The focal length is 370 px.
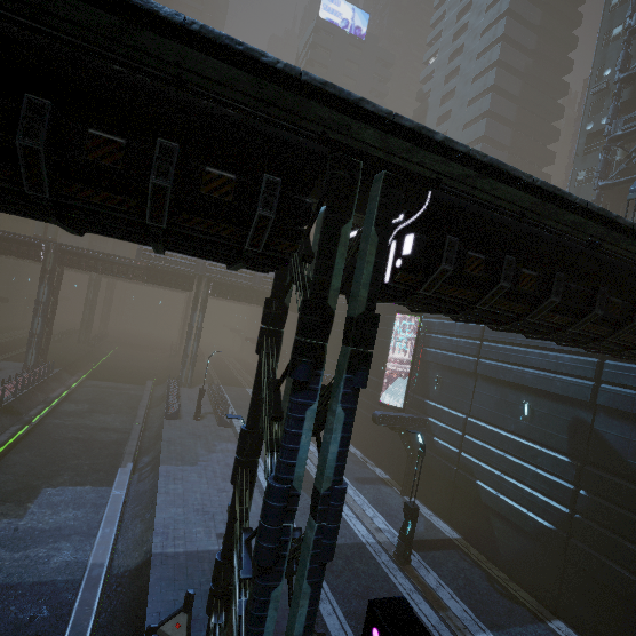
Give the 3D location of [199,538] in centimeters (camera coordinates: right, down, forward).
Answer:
(-475, 886, 1448)

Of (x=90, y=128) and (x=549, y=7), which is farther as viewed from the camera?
(x=549, y=7)

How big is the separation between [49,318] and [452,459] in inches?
1461

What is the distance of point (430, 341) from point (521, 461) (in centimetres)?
880

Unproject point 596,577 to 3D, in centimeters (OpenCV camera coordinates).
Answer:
(991, 924, 1290)

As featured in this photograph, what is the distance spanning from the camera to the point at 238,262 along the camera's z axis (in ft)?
19.6

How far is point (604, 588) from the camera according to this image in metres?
12.8

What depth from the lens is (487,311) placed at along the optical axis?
756 cm

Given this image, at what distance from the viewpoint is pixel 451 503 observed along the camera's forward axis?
19702 mm

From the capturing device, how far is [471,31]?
48988 mm

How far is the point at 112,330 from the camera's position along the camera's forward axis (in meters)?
75.7

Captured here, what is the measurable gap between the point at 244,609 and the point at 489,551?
1534cm

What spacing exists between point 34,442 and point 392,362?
2390 centimetres

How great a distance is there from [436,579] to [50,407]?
28.8 meters

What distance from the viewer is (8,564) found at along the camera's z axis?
12721 millimetres

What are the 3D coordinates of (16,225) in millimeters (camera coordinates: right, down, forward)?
(-44891, -13635, 54549)

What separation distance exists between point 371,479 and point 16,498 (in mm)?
18828

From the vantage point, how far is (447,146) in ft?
16.9

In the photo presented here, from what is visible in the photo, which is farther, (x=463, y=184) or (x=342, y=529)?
(x=342, y=529)

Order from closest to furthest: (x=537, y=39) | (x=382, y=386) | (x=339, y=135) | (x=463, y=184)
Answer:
(x=339, y=135)
(x=463, y=184)
(x=382, y=386)
(x=537, y=39)

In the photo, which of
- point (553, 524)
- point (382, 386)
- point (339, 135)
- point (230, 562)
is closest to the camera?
point (339, 135)

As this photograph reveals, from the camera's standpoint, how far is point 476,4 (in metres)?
49.2

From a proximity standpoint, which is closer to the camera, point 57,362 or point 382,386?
point 382,386
